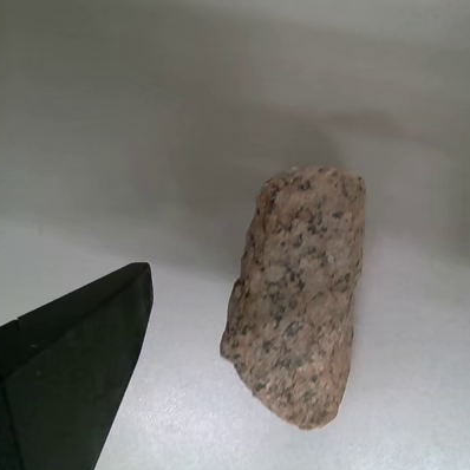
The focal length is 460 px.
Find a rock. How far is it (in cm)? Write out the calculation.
Pixel: (289, 325)
Edge pixels: (278, 414), (307, 168)
Size in the image = √((307 - 278)² + (414 - 168)²) = 248 px
Physical size ≈ 5.7 cm
Depth = focal length · physical size / size in the image = 460 · 5.7 / 248 = 10.6 cm
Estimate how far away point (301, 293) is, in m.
0.103
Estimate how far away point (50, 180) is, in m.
0.143
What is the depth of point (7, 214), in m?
0.144
